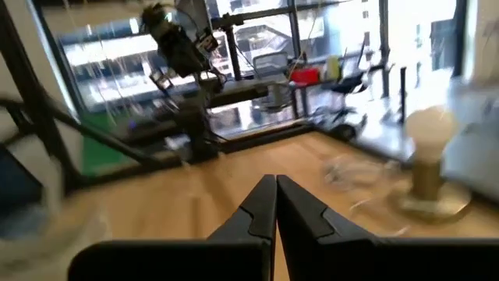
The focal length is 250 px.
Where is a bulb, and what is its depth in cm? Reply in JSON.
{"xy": [432, 124], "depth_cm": 32.2}
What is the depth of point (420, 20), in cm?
438.1
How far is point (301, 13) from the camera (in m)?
3.873
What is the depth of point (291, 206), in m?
0.077
